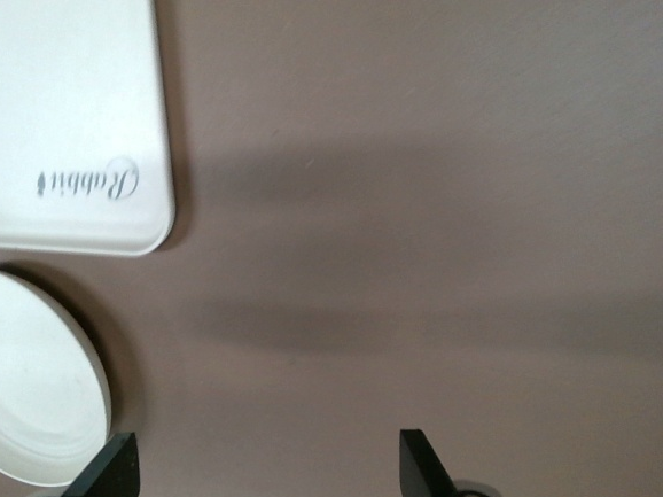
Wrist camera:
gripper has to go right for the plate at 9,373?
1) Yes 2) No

2

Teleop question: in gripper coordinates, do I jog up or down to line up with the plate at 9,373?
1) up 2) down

2

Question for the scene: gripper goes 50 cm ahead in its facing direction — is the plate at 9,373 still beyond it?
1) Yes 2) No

2

